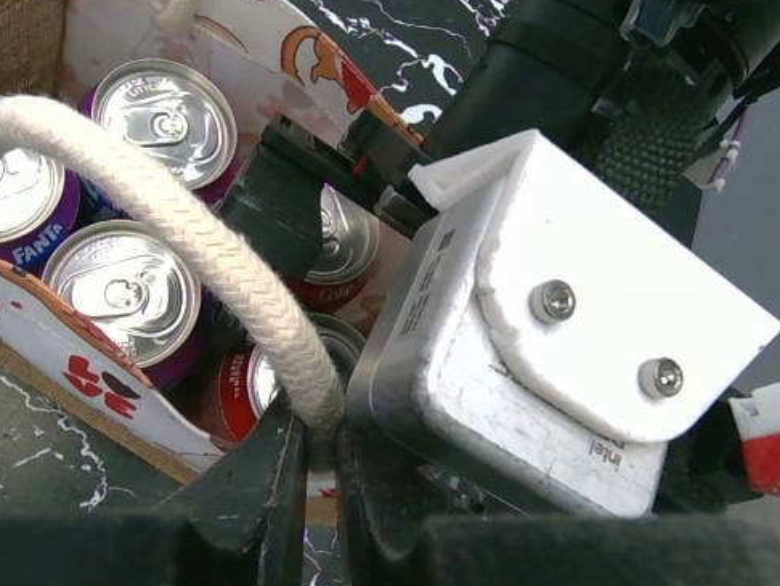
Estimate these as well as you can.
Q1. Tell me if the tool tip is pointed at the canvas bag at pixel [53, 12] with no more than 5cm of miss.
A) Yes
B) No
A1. B

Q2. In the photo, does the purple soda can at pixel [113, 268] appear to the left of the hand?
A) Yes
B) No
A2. A

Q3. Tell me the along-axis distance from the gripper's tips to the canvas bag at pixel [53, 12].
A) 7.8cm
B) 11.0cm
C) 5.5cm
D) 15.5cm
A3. D

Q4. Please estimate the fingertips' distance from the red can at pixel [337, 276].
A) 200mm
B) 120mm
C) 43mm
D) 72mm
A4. B

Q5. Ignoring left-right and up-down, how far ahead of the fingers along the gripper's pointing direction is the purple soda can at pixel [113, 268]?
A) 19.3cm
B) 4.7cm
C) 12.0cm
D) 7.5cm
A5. D

